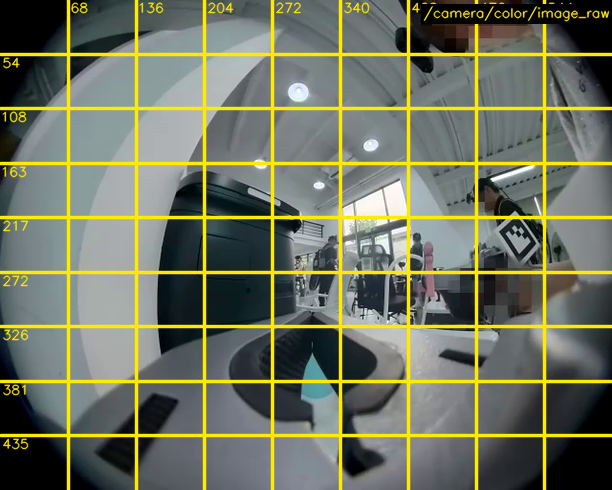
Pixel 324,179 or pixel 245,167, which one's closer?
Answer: Pixel 245,167.
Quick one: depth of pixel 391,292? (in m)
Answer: 1.5 m.
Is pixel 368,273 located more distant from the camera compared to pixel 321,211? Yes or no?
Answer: No.
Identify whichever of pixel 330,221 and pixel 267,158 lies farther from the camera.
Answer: Pixel 330,221.
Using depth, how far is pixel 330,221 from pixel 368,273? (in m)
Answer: 5.6 m.
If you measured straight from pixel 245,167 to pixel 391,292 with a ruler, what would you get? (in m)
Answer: 6.0 m.
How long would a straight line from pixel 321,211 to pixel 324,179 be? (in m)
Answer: 1.8 m.
